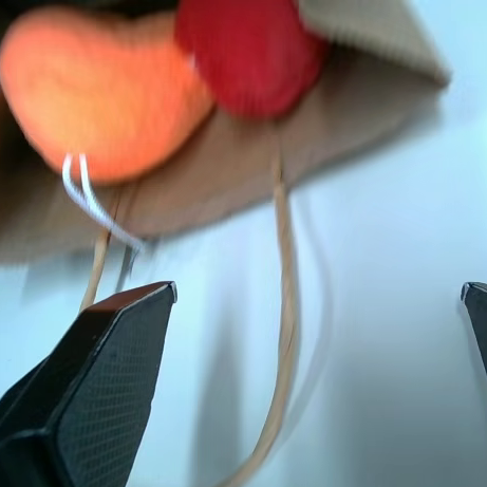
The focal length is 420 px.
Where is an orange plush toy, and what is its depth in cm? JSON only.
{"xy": [102, 87], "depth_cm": 14.5}
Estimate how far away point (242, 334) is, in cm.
13.8
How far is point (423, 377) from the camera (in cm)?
10.8
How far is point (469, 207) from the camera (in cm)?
12.4
